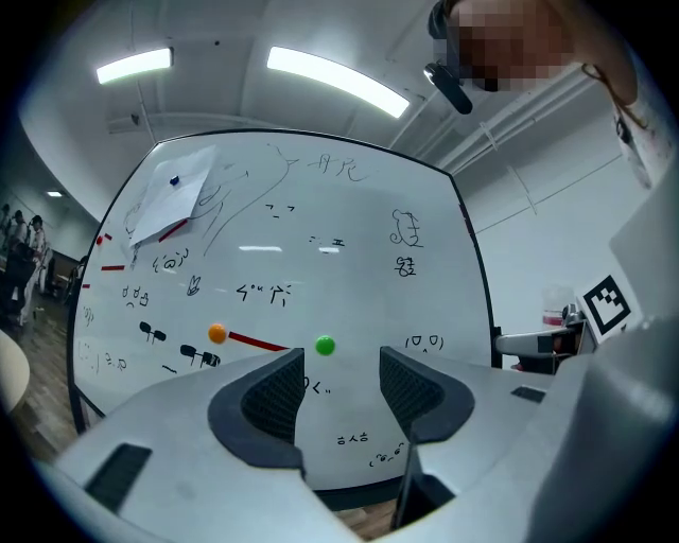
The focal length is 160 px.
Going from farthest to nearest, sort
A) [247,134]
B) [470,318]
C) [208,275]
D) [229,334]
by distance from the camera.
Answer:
[247,134] > [470,318] > [208,275] > [229,334]

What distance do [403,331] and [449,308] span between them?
0.13 metres

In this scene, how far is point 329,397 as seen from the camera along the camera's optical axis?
0.21m

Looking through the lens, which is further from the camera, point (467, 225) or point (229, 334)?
point (467, 225)

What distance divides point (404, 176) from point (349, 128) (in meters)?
1.97

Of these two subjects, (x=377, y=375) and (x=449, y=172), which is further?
(x=449, y=172)

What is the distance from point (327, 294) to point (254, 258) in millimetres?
146

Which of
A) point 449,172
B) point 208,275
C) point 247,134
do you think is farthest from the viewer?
point 449,172

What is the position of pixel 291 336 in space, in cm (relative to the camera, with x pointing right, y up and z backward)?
(-8.1, -10.5, -23.6)

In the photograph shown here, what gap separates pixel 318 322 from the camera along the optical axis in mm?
252

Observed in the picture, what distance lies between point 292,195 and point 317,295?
0.22 m

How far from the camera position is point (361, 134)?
176.7 cm

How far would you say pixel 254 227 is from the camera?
28.1 cm

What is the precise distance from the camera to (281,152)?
0.36 meters

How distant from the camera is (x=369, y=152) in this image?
43.5 cm

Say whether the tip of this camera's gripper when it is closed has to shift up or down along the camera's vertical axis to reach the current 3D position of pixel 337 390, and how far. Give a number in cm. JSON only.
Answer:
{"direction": "down", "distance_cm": 13.9}

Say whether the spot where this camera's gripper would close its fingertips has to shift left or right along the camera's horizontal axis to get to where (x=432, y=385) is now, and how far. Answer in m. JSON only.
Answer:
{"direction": "right", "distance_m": 0.029}

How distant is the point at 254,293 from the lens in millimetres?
245

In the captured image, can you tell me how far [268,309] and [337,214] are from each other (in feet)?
0.75

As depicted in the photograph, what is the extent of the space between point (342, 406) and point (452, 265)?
1.270 ft

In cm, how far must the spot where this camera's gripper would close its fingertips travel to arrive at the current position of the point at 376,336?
17.3

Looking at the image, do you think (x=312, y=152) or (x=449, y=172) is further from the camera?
(x=449, y=172)

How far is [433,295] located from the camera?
314 mm

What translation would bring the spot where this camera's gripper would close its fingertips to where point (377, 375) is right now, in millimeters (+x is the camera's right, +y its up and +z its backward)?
(51, -126, -130)

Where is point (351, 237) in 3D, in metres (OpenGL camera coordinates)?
(0.019, 0.068, -0.317)

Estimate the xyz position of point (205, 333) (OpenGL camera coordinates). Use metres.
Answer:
(-0.225, -0.103, -0.205)

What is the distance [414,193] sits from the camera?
40.9cm
